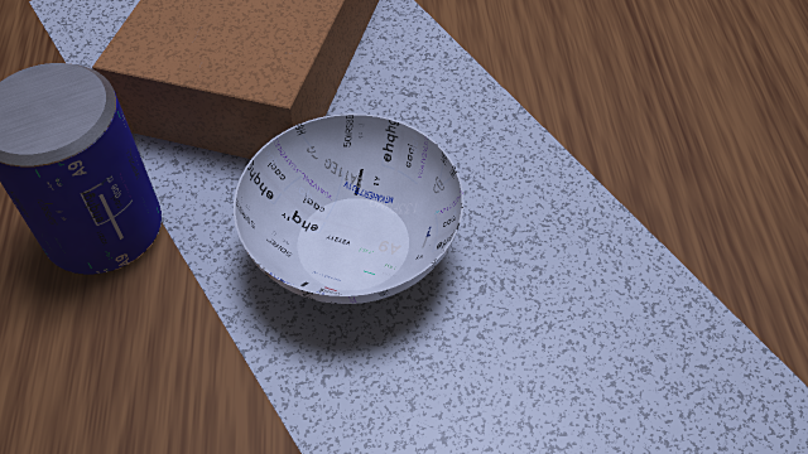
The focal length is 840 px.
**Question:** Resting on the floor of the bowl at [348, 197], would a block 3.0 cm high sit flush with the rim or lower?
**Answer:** Yes.

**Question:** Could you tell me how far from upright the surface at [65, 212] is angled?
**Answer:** About 0 deg.

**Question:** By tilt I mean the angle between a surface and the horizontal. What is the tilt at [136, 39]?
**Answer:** About 0 deg.

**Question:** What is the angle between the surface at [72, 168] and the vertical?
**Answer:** About 0 deg.

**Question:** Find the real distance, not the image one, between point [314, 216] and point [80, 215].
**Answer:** About 13.9 cm.

